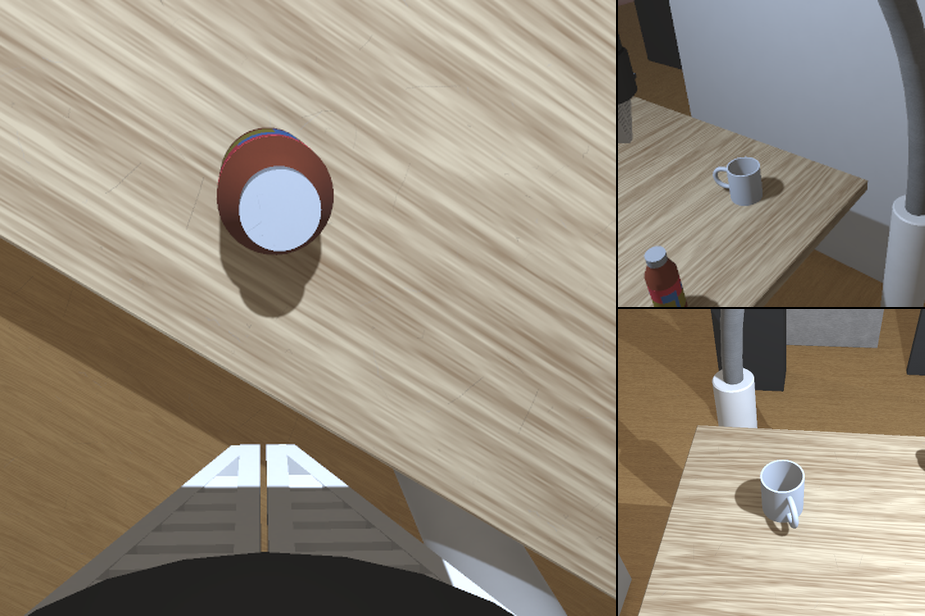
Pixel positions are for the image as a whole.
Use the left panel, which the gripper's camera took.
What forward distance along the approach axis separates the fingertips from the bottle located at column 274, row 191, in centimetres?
Around 19.6 centimetres to go.
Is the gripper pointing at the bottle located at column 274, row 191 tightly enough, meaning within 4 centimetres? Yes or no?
Yes.
